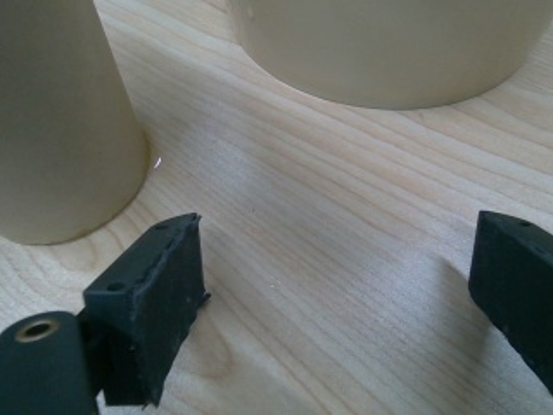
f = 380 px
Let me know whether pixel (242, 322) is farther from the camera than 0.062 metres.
Yes
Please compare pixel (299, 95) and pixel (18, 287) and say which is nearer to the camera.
Should be pixel (18, 287).
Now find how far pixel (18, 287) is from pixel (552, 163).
About 0.168 metres.
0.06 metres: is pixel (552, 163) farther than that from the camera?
Yes
